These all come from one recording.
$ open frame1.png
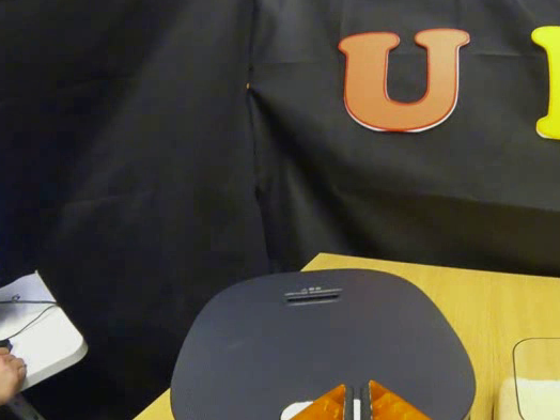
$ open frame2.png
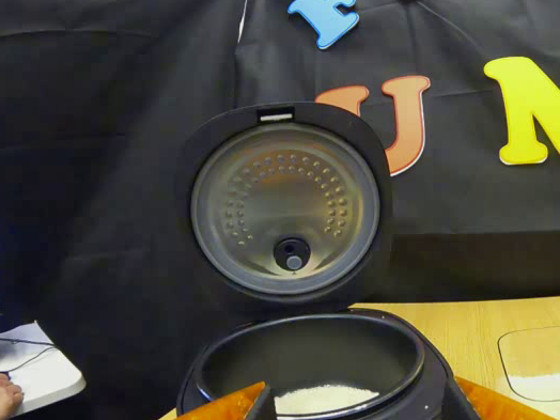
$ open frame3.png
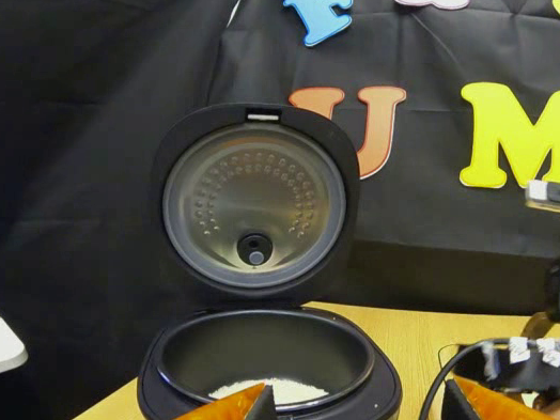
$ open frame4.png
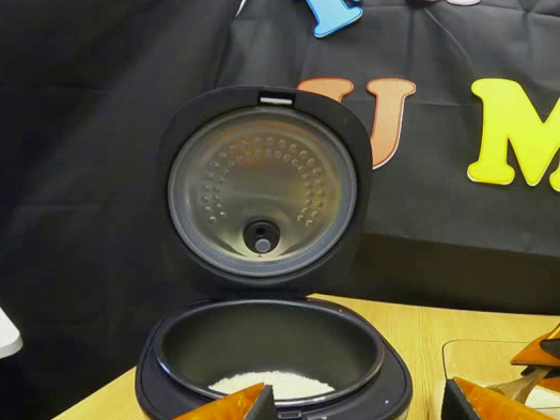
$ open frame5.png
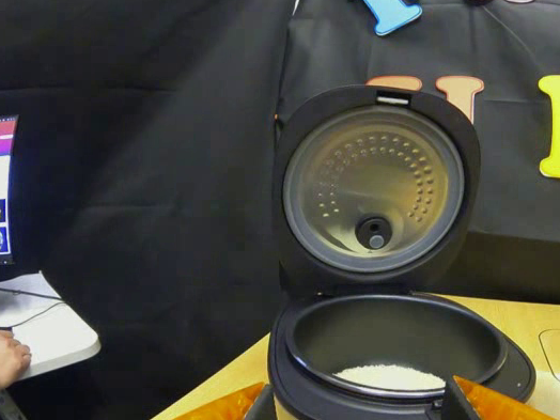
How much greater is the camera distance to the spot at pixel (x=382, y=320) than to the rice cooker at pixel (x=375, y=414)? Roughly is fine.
16cm.

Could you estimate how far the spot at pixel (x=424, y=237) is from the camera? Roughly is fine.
33cm.

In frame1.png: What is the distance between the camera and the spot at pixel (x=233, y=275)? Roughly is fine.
93cm.

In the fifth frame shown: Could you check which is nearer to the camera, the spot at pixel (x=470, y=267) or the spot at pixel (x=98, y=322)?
The spot at pixel (x=470, y=267).

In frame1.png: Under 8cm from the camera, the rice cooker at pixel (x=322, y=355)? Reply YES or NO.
NO.

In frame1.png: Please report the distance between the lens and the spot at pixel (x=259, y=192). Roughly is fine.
91cm.

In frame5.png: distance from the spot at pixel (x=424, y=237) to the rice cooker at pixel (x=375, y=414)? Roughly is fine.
23cm.

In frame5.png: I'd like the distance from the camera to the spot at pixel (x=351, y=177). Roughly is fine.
31cm.

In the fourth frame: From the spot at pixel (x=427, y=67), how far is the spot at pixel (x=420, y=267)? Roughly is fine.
54cm.

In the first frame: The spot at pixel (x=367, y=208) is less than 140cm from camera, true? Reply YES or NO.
YES.

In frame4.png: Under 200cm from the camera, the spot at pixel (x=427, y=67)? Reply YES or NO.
YES.

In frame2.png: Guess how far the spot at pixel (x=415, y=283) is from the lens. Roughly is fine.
70cm.

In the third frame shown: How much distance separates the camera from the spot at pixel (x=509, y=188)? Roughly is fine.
59cm.

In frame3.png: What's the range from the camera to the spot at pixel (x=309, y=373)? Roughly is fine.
30cm.

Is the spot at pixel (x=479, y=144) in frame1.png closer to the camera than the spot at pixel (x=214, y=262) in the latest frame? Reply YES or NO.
YES.

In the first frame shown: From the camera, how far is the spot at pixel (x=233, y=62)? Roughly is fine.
82cm.

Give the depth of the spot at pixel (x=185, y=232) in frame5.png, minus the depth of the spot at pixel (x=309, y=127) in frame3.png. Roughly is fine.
56cm.

